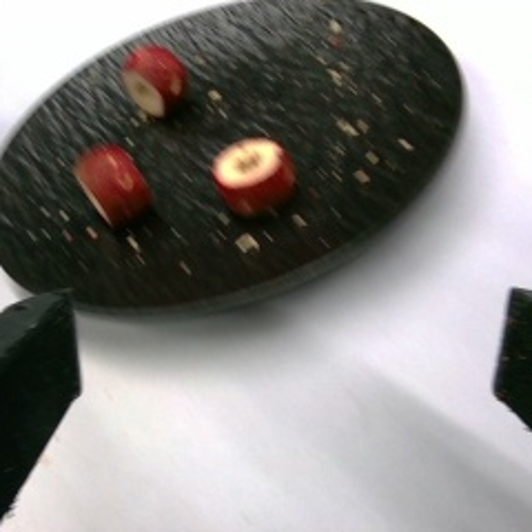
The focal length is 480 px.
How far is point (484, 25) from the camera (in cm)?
23.9
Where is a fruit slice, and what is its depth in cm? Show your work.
Pixel: (256, 171)
Opposite edges: (220, 193), (289, 158)
Size in pixels = √((289 - 220)² + (193 - 158)²) = 77 px
Real size ≈ 2.8 cm
Distance from the camera = focal length · real size / size in pixels = 480 · 2.8 / 77 = 17.5 cm
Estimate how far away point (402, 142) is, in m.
0.176
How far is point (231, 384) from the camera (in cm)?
15.4
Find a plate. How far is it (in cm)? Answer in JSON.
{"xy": [326, 76], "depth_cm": 22.3}
